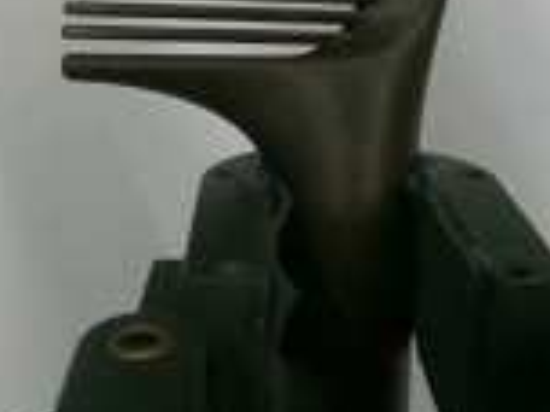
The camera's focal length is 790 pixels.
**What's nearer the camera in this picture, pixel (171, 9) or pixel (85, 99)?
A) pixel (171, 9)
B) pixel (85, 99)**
A

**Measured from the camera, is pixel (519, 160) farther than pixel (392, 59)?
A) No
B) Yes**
B

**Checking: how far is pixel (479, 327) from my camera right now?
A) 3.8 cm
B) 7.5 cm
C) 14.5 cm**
B

